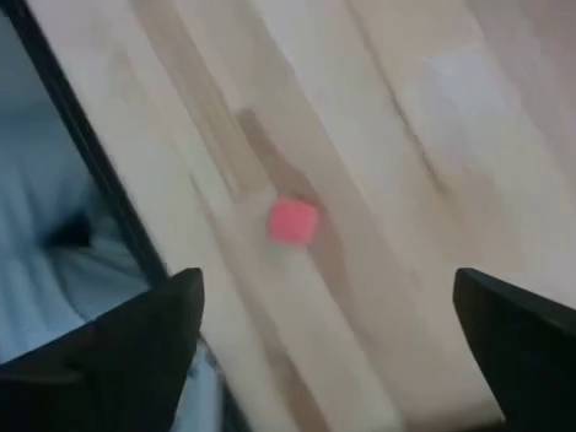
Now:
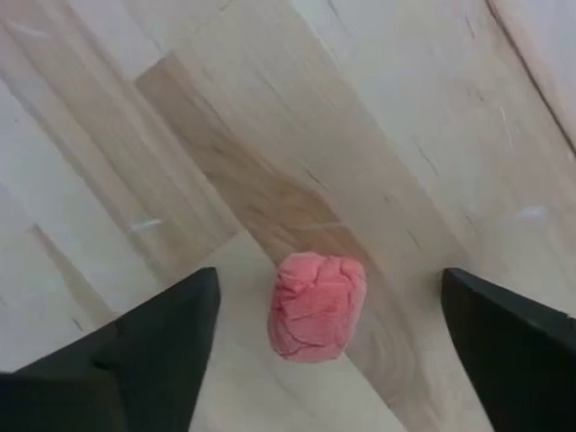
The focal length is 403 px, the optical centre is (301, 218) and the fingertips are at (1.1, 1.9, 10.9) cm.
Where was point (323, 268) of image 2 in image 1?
[296, 204]
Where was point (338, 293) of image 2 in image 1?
[303, 219]
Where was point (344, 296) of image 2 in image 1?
[305, 220]
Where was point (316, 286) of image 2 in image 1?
[294, 215]
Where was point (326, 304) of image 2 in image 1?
[297, 223]
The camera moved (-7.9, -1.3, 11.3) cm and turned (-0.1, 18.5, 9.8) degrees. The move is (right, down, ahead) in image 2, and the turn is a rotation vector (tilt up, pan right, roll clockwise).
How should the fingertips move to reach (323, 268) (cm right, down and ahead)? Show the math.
In image 1: (296, 204)
Lens distortion: small
Corrected for the turn = (296, 204) rotated by (0.1, -18.5, -9.8) degrees = (159, 215)
Parallax in x = 159 - 323 = -164 px
Pixels from centre = 159 - 301 = -142 px
Depth = (focal length · move right - pixels from centre · move ahead) / parallax = (403 · (-7.9) - (-142) · 11.3) / (-164) = (-3183.7 - (-1604.6)) / (-164) = -1579.1 / (-164) = 9.6 cm
Right of the camera = (x - centre x) · depth / focal length = (323 - 301) · 9.6 / 403 = 0.5 cm
Down from the camera = (y - centre y) · depth / focal length = (268 - 218) · 9.6 / 403 = 1.2 cm
From the fingertips = (right, down, depth) - fingertips = (0.5, 1.2, 9.6) - (1.1, 1.9, 10.9) = (-0.6, -0.7, -1.3) cm
Would closing now pinch that exact spot? maybe
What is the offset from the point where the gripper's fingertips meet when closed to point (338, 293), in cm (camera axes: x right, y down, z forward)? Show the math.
In image 1: (303, 219)
Lens distortion: small
Corrected for the turn = (303, 219) rotated by (0.1, -18.5, -9.8) degrees = (169, 230)
Parallax in x = 169 - 338 = -169 px
Pixels from centre = 169 - 301 = -132 px
Depth = (focal length · move right - pixels from centre · move ahead) / parallax = (403 · (-7.9) - (-132) · 11.3) / (-169) = (-3183.7 - (-1491.6)) / (-169) = -1692.1 / (-169) = 10.0 cm
Right of the camera = (x - centre x) · depth / focal length = (338 - 301) · 10.0 / 403 = 0.9 cm
Down from the camera = (y - centre y) · depth / focal length = (293 - 218) · 10.0 / 403 = 1.9 cm
From the fingertips = (right, down, depth) - fingertips = (0.9, 1.9, 10.0) - (1.1, 1.9, 10.9) = (-0.2, 0.0, -0.9) cm
Would closing now pinch that exact spot? yes
